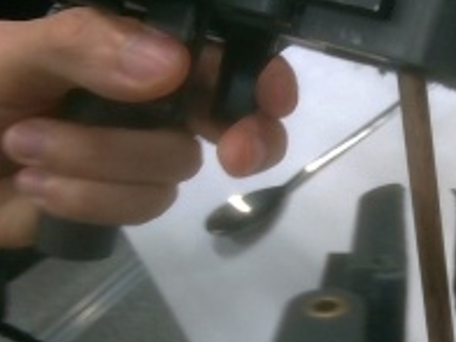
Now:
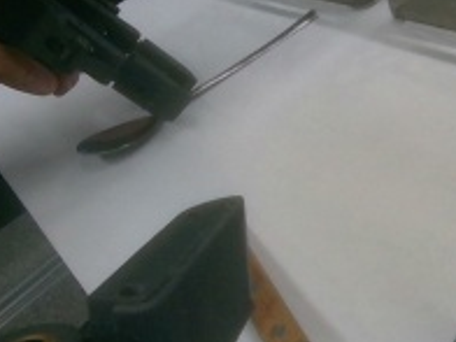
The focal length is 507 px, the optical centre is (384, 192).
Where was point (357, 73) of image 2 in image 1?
out of view
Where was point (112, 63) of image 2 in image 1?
hidden
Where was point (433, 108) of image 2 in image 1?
out of view
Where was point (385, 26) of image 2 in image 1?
out of view
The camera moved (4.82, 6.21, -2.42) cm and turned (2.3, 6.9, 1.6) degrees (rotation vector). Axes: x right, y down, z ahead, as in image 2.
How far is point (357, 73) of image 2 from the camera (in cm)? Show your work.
In image 1: out of view, so can't triangulate
Depth by eye ≈ 30.7 cm
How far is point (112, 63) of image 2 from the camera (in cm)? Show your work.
In image 1: hidden, so can't triangulate
Depth by eye ≈ 27.5 cm
